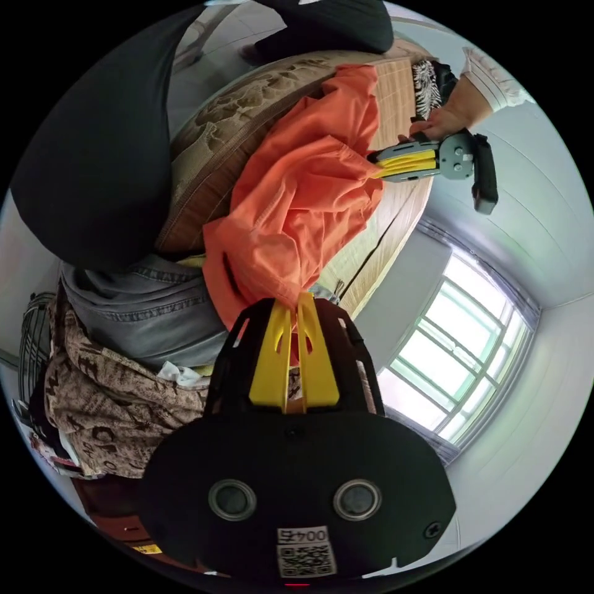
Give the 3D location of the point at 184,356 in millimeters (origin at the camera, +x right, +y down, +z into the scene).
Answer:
(-150, 72, 193)

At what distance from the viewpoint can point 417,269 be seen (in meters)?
1.942

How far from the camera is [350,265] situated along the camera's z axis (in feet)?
2.110

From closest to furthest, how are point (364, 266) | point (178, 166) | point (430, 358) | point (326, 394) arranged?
1. point (326, 394)
2. point (178, 166)
3. point (364, 266)
4. point (430, 358)

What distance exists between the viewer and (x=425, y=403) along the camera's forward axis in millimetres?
1711

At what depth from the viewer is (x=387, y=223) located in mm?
690

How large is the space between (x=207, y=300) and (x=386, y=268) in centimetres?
147.5

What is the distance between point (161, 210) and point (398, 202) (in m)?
0.864

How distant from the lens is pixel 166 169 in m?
0.116

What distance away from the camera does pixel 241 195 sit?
16.8cm

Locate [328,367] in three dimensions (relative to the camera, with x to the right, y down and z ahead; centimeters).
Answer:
(1.3, 2.9, 7.1)

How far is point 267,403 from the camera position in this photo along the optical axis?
0.059 metres

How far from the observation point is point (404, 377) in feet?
6.200

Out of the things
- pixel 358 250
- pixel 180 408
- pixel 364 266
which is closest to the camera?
pixel 180 408

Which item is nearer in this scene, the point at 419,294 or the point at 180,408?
the point at 180,408

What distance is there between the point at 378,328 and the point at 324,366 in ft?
7.318

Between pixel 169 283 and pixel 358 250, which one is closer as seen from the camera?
pixel 169 283

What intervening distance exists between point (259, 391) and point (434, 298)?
2549mm

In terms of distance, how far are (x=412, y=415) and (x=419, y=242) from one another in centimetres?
237.7

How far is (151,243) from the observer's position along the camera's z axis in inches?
5.48

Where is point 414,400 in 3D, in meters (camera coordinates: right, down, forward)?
(1.574, 1.324, 1.782)

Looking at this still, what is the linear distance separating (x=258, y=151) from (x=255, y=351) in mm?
210

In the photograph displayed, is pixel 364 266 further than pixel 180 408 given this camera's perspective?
Yes
